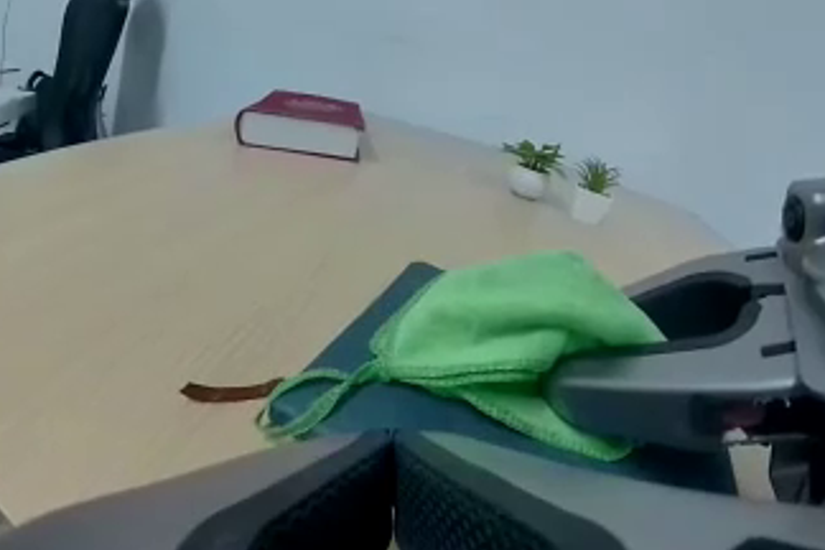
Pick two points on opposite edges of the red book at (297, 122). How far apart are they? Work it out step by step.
True span ~ 17.1 cm
Edges: (239, 114), (362, 131)
Span in the image = sqrt((362 - 239)**2 + (131 - 114)**2) = 124 px
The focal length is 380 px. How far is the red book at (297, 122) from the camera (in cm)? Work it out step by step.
Distance = focal length * true span / span in the image = 380 * 17.1 / 124 = 52.4 cm
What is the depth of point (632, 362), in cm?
12.5
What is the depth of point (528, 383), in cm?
14.8
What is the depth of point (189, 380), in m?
0.162
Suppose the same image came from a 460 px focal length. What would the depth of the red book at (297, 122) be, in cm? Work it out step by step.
Distance = focal length * true span / span in the image = 460 * 17.1 / 124 = 63.4 cm
